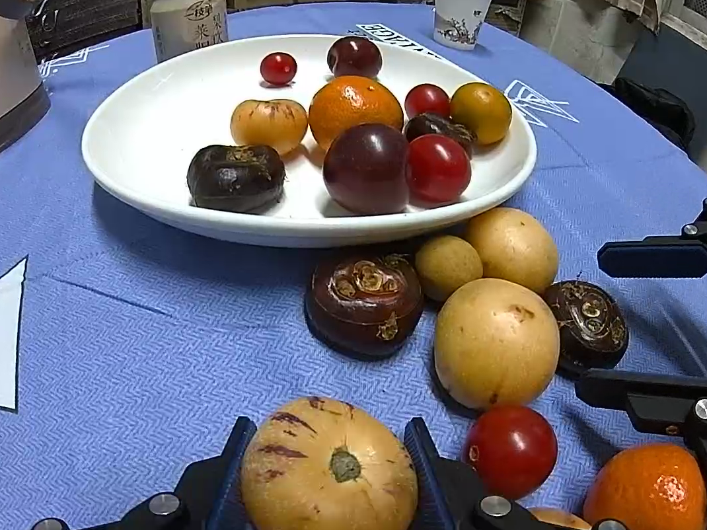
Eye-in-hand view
The answer for where the paper cup is vertically in the image relative to the white plate at pixel column 144, row 135 is up.
Vertical direction in the photo, the paper cup to the yellow potato-like fruit at pixel column 496, row 347: down.
The answer for where the dark brown fruit at pixel column 361, row 302 is vertically in the image relative to the white plate at pixel column 144, row 135 is down.
Measured against the yellow potato-like fruit at pixel column 496, row 347, the dark brown fruit at pixel column 361, row 302 falls to the left in the image.
Moving the white plate at pixel column 144, row 135 over to the dark brown fruit at pixel column 361, row 302 requires a horizontal shift in the frame to the right.
